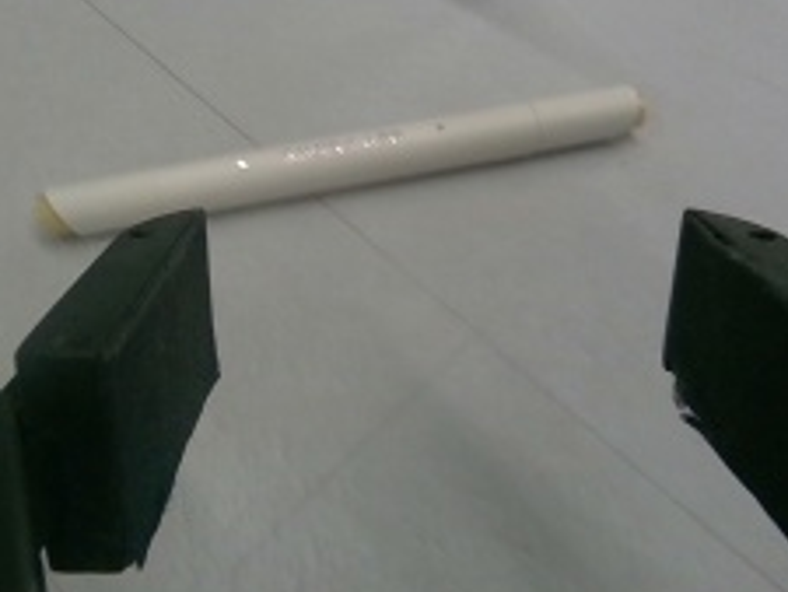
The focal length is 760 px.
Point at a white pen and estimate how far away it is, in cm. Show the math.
Pixel: (341, 162)
Opposite edges: (39, 217), (646, 108)
Size in the image = √((646 − 39)² + (217 − 108)²) = 617 px
Real size ≈ 14.7 cm
Depth = focal length × real size / size in the image = 760 × 14.7 / 617 = 18.1 cm
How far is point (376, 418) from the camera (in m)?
0.155
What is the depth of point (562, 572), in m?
0.138
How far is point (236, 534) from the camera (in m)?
0.143
